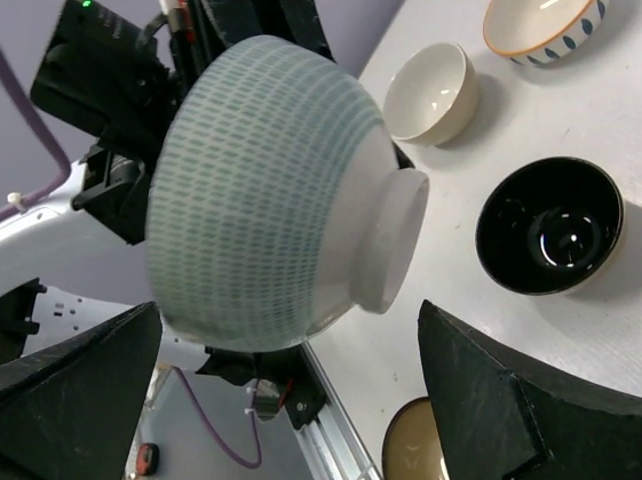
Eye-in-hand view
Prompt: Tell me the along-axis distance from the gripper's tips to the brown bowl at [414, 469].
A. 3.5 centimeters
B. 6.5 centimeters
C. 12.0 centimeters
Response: A

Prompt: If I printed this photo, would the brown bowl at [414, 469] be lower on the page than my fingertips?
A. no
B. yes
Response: B

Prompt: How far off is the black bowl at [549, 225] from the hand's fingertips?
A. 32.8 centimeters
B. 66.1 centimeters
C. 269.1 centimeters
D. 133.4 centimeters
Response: A

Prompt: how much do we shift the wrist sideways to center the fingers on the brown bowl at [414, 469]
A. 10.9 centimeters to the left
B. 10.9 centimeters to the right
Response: B

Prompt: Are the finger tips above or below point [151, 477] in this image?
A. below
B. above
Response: B

